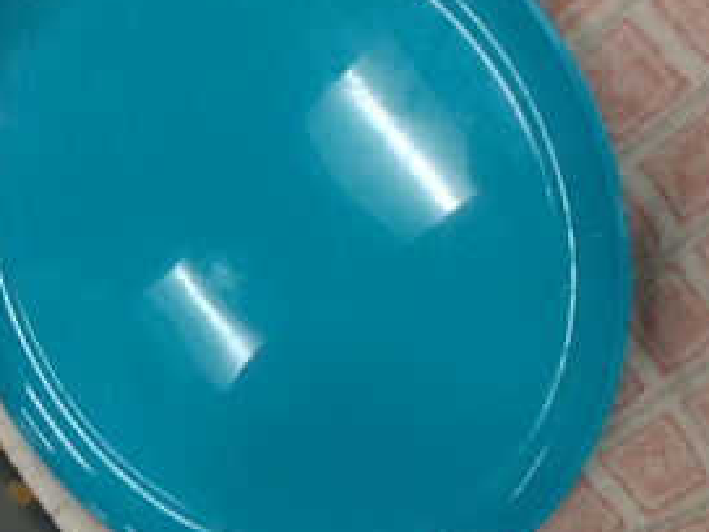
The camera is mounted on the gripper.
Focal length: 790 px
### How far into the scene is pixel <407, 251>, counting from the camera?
approx. 6.7 in

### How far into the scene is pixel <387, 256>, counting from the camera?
approx. 6.8 in

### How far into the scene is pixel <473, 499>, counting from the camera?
approx. 7.0 in

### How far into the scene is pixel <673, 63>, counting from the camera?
approx. 5.7 in

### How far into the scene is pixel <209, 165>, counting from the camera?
approx. 7.3 in

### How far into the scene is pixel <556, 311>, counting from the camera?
approx. 6.3 in

